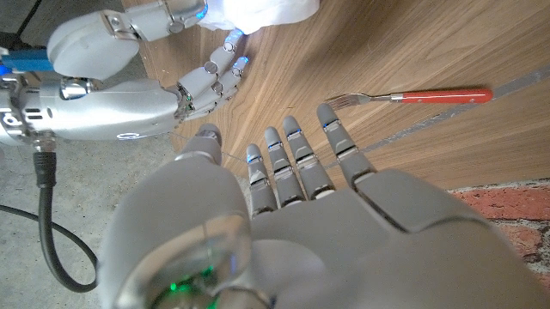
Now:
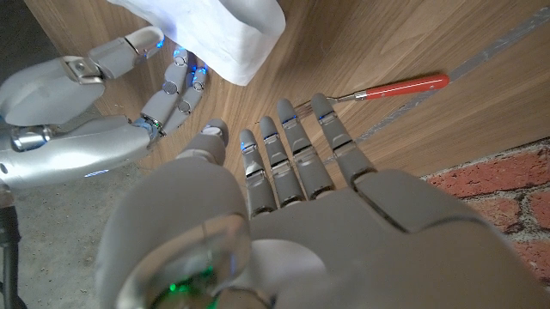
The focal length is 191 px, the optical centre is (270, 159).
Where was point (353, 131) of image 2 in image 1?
[380, 132]
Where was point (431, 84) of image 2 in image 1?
[473, 97]
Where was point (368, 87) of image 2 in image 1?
[406, 90]
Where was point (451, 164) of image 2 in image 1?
[476, 183]
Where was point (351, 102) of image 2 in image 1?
[384, 103]
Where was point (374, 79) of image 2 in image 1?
[414, 83]
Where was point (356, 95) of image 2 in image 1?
[391, 97]
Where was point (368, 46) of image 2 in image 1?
[415, 50]
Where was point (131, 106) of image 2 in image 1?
[177, 74]
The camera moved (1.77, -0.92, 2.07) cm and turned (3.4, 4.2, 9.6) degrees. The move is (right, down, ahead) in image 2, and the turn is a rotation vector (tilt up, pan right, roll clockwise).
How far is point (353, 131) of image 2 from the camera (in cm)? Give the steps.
Same point in image 1: (380, 132)
Lens distortion: small
With the camera's turn undone = (380, 132) rotated by (-3.4, -4.2, -9.6) degrees = (357, 128)
Parallax in x = 357 - 353 = 4 px, too small to triangulate
Estimated depth ≈ 34.6 cm
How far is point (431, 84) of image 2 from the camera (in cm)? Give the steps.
Same point in image 1: (473, 97)
Lens distortion: small, but non-square pixels can throw off triangulation
Estimated depth ≈ 22.6 cm
